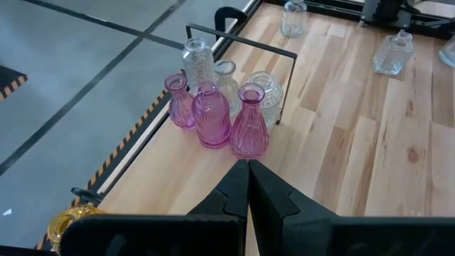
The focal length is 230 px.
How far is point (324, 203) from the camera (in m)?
0.402
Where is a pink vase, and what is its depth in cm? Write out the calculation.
Location: (210, 104)
Endpoints: (193, 116), (228, 113)
Size in pixels = √((228 − 193)² + (116 − 113)²) = 35 px
Physical size ≈ 5.6 cm
Depth = focal length × physical size / size in pixels = 230 × 5.6 / 35 = 36.8 cm
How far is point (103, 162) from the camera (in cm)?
143.2
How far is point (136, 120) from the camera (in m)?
1.593
